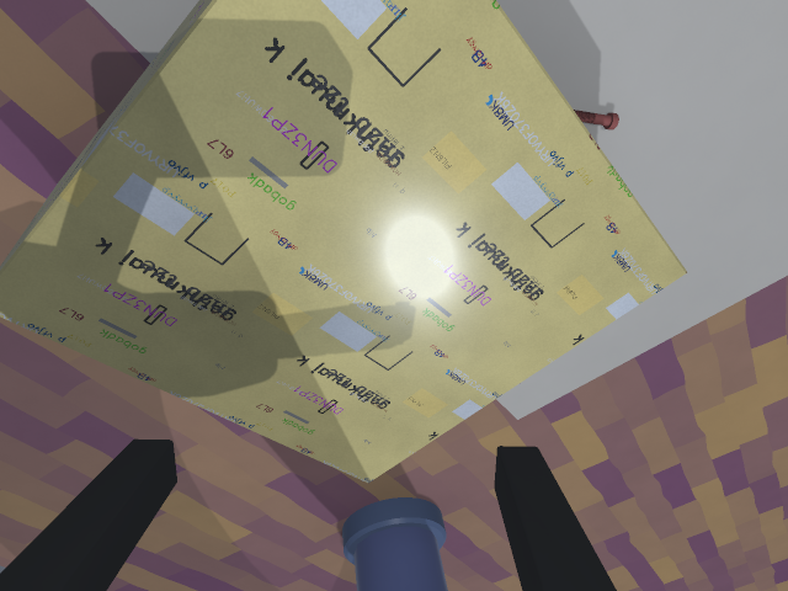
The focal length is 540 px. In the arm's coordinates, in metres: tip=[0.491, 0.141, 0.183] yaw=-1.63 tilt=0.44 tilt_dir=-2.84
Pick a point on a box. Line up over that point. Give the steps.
Box: pixel (337, 224)
Spot straight below the gripper: (316, 212)
Error right in the picture ~ 0.006 m
Error up in the picture ~ -0.005 m
Picture right, in the arm's axes = (cos(yaw), sin(yaw)) = (cos(-1.63), sin(-1.63)) = (-0.059, -0.998)
Picture up, in the arm's axes = (-sin(yaw), cos(yaw)) = (0.998, -0.059)
Move = error right * picture right + error up * picture up = 0.006 * (-0.059, -0.998) + (-0.005) * (0.998, -0.059) = (-0.005, -0.006) m
Target = tip + move = (0.491, 0.141) + (-0.005, -0.006) = (0.486, 0.135) m
Distance to move = sqrt((-0.005)**2 + (-0.006)**2) = 0.008 m
Lined up before moving (within 0.02 m)? 0.008 < 0.02, so yes
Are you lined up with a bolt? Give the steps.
Bolt: pixel (599, 118)
Spot straight below the gripper: (316, 212)
Error right in the picture ~ 0.134 m
Error up in the picture ~ -0.007 m (measured parallel to the ground, though from here the point appears above the landing spot)
Picture right, in the arm's axes = (cos(yaw), sin(yaw)) = (cos(-1.63), sin(-1.63)) = (-0.059, -0.998)
Picture up, in the arm's axes = (-sin(yaw), cos(yaw)) = (0.998, -0.059)
Move = error right * picture right + error up * picture up = 0.134 * (-0.059, -0.998) + (-0.007) * (0.998, -0.059) = (-0.015, -0.133) m
Target = tip + move = (0.491, 0.141) + (-0.015, -0.133) = (0.476, 0.008) m
Distance to move = sqrt((-0.015)**2 + (-0.133)**2) = 0.134 m
Lined up (within 0.02 m)? 0.134 >= 0.02, so no
